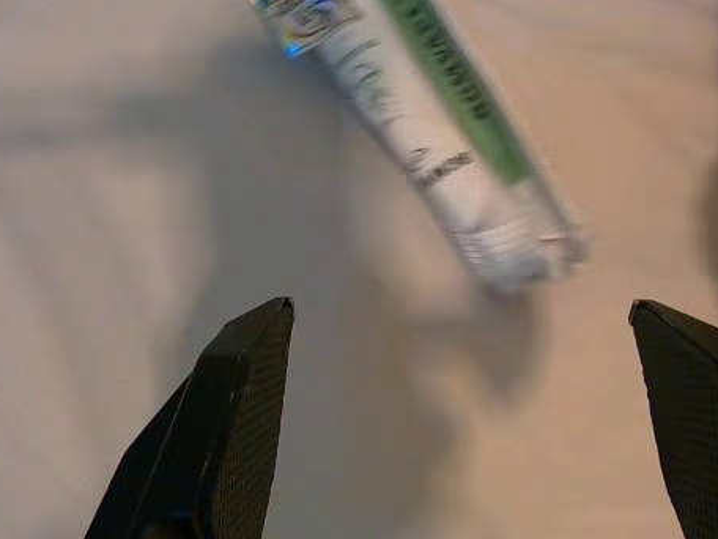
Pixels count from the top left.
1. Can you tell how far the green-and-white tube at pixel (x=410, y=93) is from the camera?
16.6 cm
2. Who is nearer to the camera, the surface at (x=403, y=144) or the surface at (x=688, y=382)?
the surface at (x=688, y=382)
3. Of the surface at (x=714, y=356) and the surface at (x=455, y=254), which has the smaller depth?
the surface at (x=714, y=356)
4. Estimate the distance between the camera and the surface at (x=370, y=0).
16.7 cm
